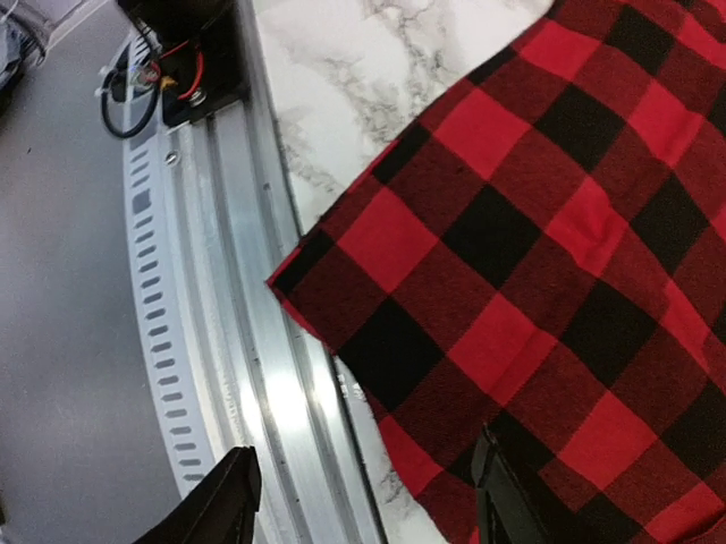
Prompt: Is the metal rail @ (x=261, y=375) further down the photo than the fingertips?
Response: no

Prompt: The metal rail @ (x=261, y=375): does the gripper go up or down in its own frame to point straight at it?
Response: down

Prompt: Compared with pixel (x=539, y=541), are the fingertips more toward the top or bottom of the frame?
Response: top

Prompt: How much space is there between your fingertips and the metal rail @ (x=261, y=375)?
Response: 5 inches

